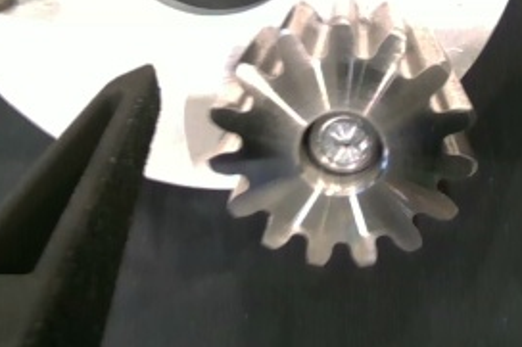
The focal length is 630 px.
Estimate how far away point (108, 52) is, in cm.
14.8
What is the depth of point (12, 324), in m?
0.07
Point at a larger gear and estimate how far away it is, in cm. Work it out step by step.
Pixel: (342, 110)
Edge pixels: (229, 135), (463, 135)
Size in the image = 463 - 229 = 234 px
Actual size: about 4.3 cm
Depth = focal length * actual size / size in the image = 630 * 4.3 / 234 = 11.6 cm
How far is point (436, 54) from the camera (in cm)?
11.1
